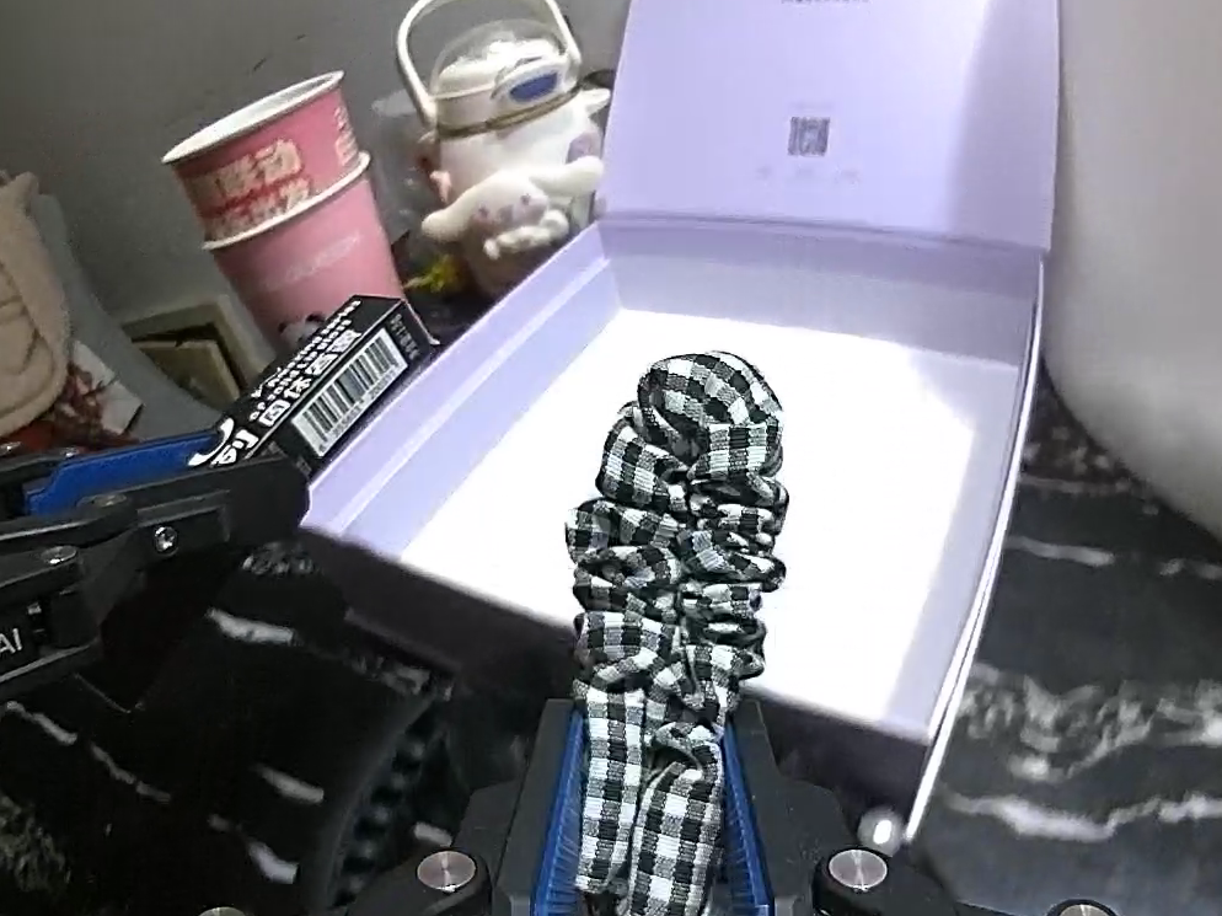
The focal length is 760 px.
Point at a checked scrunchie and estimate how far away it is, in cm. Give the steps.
Pixel: (684, 546)
Edges: (580, 662), (761, 671)
Size in the image = sqrt((761 - 580)**2 + (671 - 662)**2) = 181 px
Real size ~ 2.8 cm
Distance = focal length * real size / size in the image = 760 * 2.8 / 181 = 11.8 cm
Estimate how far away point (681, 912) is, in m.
0.098
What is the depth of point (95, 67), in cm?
64.0
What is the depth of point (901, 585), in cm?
24.4
